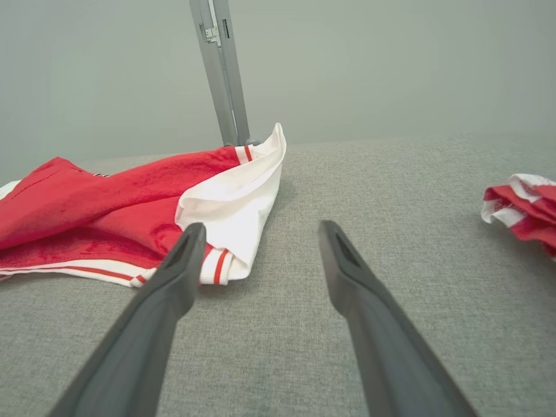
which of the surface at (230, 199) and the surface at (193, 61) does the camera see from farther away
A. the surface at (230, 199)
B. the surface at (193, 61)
B.
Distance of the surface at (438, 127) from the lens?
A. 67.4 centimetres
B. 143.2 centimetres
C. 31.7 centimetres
A.
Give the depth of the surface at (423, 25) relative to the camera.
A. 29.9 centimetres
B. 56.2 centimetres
B.
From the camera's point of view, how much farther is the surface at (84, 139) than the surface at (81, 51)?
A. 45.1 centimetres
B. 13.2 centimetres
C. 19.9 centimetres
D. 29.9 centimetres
B.
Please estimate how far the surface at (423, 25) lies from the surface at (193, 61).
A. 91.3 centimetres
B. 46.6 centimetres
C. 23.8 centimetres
B.
